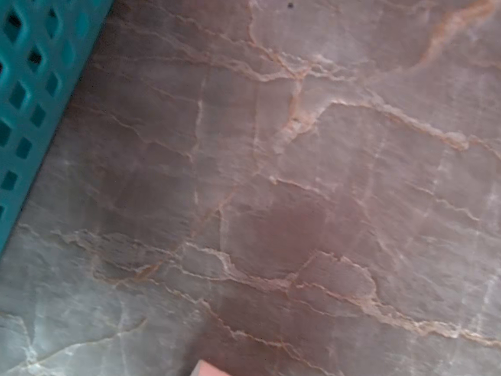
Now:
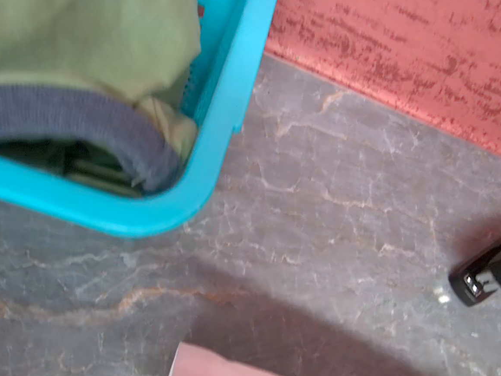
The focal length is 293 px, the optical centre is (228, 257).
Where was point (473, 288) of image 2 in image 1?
out of view
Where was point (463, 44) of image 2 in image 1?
out of view
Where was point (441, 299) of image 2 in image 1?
out of view
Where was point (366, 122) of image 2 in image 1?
out of view
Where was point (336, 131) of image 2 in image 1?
[446, 122]
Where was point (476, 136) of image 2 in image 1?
out of view
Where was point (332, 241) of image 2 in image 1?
out of view
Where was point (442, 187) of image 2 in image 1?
out of view
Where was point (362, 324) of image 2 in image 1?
out of view
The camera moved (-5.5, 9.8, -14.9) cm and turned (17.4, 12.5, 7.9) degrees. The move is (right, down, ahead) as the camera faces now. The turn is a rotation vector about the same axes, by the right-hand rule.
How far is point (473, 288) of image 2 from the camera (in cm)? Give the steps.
Match in image 1: out of view, so can't triangulate
Depth ≈ 25.4 cm
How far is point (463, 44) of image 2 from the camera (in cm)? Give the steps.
Match in image 1: out of view, so can't triangulate
Depth ≈ 28.1 cm
